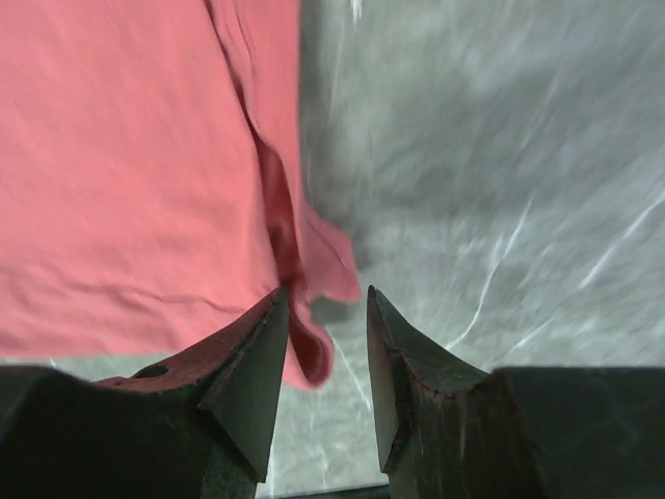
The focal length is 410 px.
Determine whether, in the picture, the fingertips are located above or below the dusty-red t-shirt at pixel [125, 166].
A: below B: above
A
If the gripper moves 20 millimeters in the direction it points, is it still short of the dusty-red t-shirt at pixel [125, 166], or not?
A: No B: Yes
B
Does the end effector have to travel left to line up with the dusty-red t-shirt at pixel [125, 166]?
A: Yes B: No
A
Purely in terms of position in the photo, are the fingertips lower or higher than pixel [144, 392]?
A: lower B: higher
B
